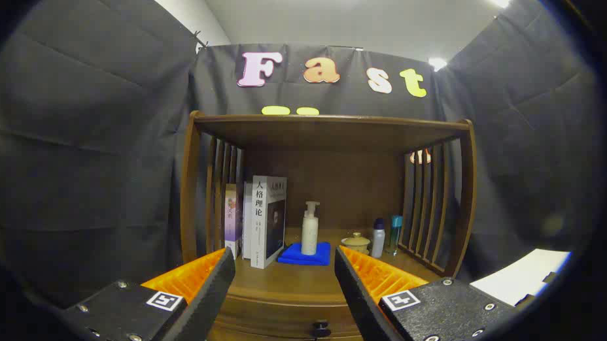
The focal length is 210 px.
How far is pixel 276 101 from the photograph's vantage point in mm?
1083

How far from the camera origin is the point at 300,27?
5.824ft

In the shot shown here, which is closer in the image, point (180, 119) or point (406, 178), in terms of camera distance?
point (406, 178)

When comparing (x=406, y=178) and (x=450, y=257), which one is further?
(x=406, y=178)

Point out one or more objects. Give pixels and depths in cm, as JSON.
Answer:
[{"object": "countertop", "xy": [284, 285], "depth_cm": 39.3}, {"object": "books", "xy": [266, 219], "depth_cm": 46.9}, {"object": "drawer", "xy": [278, 315], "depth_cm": 30.4}, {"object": "pump bottle", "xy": [310, 230], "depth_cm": 55.7}]

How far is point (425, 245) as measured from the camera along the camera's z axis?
0.457 m

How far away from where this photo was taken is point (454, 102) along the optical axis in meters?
1.144

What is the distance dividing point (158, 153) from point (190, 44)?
893 mm

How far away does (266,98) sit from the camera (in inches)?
42.65

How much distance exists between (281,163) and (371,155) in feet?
0.959

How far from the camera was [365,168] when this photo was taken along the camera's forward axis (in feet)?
2.193

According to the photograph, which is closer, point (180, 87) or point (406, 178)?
point (406, 178)

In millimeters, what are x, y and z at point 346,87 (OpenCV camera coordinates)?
(252, -535, 1112)

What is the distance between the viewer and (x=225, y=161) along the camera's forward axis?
20.03 inches

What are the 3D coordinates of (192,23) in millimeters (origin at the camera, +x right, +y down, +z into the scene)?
(-859, -1358, 1138)

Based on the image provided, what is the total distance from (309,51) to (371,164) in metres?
0.996

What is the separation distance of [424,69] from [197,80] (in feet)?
5.096

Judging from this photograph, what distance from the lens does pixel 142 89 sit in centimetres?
72.7
